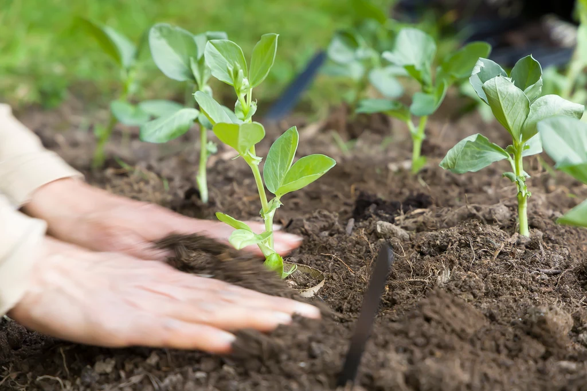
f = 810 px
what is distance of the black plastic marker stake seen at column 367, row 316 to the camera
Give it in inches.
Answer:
Approximately 17.9 inches.
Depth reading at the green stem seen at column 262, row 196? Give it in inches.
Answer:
I'd say 20.4 inches.
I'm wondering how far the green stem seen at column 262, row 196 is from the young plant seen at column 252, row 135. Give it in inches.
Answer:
2.0 inches
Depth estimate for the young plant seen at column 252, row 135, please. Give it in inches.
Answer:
Somewhere near 19.0 inches.
